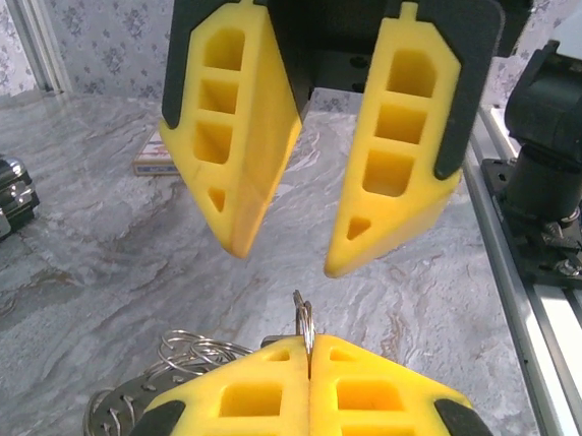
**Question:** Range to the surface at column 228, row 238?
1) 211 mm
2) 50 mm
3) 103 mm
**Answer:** 3

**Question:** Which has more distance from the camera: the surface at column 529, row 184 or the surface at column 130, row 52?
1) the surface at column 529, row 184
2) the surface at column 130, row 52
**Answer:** 2

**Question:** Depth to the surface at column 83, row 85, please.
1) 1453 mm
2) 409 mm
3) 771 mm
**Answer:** 3

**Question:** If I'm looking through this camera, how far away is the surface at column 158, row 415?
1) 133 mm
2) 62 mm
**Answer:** 2

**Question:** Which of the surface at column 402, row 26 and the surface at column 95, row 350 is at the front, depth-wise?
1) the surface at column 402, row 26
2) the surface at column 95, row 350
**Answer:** 1

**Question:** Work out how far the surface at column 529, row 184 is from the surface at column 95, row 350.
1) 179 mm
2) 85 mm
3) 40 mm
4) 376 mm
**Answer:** 4

